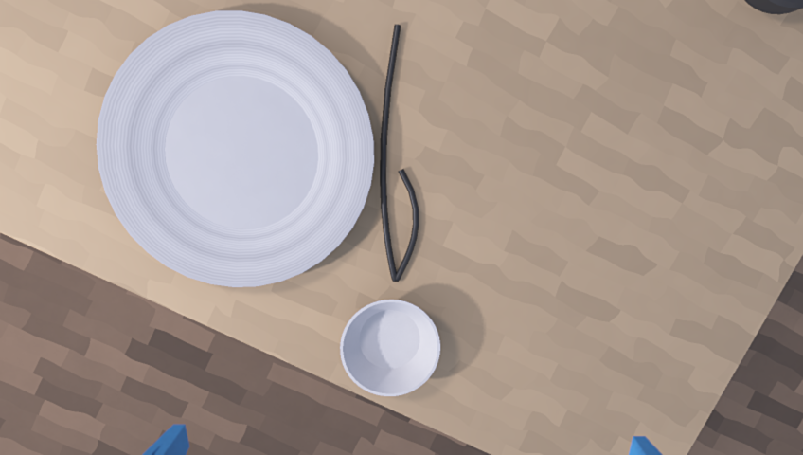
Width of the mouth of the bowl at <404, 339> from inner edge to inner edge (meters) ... 0.079 m
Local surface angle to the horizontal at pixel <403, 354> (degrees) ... 0°
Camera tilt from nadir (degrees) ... 7°
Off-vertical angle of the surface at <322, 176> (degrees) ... 70°
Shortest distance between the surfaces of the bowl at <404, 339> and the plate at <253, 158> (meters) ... 0.052 m
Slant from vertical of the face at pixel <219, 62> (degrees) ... 70°
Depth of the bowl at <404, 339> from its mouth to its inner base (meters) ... 0.022 m
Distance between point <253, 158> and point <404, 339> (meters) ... 0.201 m
